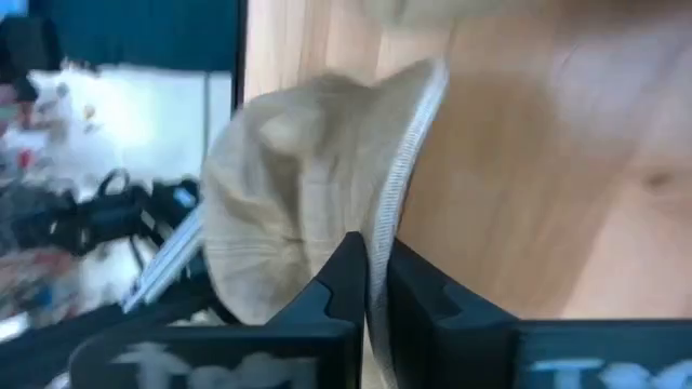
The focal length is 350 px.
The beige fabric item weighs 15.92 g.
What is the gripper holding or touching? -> The gripper's dark fingers are pinching a soft beige fabric item by its pale edge.
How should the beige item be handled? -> Keep a gentle but firm pinch on its edge and move it slowly, since the soft material can fold or slip.
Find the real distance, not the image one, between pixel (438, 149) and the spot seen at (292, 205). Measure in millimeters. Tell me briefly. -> About 89 mm.
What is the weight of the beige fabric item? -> 15.92 g
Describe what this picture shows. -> A dark gripper holds a beige cloth item over a light wooden surface, with a blurry, cluttered area and dark equipment off to the left.
